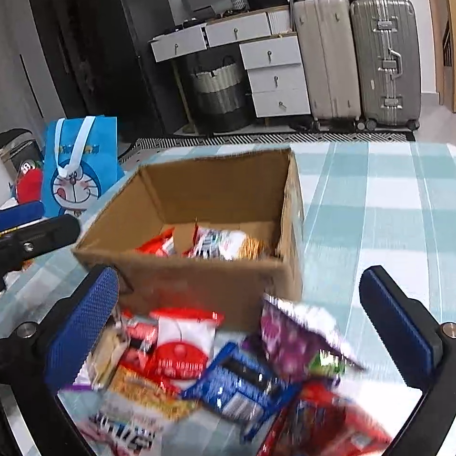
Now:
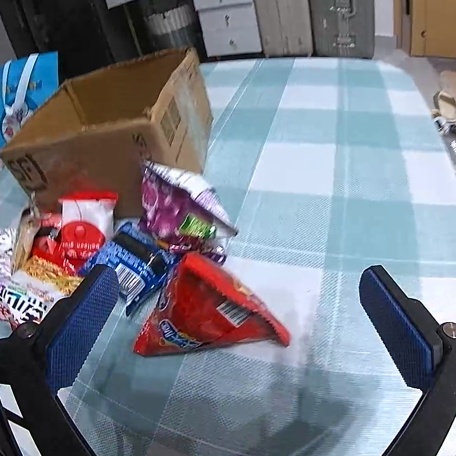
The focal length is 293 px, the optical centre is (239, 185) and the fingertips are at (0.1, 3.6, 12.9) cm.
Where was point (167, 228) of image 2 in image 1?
[293, 365]
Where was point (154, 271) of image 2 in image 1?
[272, 400]
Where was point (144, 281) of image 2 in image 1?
[263, 409]
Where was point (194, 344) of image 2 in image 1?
out of view
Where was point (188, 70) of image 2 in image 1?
[294, 181]
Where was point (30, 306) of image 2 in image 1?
[138, 436]
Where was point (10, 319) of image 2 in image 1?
[109, 443]
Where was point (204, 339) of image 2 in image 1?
out of view
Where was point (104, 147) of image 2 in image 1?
[217, 279]
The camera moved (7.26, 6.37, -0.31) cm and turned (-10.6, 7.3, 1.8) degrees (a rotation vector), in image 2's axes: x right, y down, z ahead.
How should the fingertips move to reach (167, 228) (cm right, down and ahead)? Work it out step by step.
In image 1: (293, 365)
Lens distortion: too large to triangulate
Estimated depth ≈ 21.3 cm
Right of the camera ≈ -5.4 cm
Down from the camera ≈ 3.2 cm
From the fingertips = (right, down, depth) − fingertips = (-5.4, 3.2, 21.3) − (0.1, 3.6, 12.9) = (-5.5, -0.4, 8.4) cm
Is that point where the fingertips would close? no
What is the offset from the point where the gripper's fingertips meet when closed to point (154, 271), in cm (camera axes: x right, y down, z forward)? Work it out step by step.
In image 1: (272, 400)
Lens distortion: too large to triangulate
Estimated depth ≈ 21.7 cm
Right of the camera ≈ -6.7 cm
Down from the camera ≈ 6.8 cm
From the fingertips = (right, down, depth) − fingertips = (-6.7, 6.8, 21.7) − (0.1, 3.6, 12.9) = (-6.8, 3.2, 8.8) cm
Is that point where the fingertips would close? no
